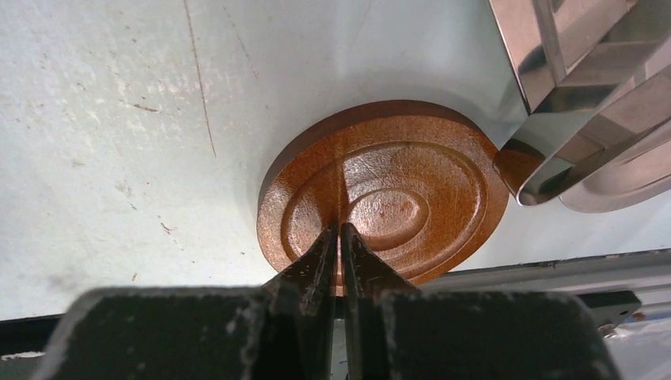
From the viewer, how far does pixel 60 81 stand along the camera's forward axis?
10.0 cm

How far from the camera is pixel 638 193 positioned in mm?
158

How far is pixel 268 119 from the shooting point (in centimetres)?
11.8

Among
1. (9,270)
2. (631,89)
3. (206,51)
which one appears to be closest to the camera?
(206,51)

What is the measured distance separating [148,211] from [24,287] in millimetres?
80

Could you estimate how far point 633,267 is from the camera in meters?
0.241

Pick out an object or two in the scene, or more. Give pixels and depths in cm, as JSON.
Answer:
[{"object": "saucer", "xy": [412, 182], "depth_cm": 13.6}]

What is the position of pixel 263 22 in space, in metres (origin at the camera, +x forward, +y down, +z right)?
(0.098, -0.048, -0.021)

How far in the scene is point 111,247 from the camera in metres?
0.148

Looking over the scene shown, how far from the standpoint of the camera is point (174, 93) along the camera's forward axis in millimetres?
107

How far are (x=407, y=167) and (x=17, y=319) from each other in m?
0.205

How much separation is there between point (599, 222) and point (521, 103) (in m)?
0.112

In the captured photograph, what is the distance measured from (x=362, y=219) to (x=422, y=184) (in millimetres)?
29

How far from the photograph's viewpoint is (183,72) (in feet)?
0.340

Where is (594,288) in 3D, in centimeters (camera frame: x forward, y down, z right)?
(23.8, 6.9, 18.1)

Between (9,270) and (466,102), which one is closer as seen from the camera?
(466,102)

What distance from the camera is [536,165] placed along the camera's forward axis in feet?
0.370
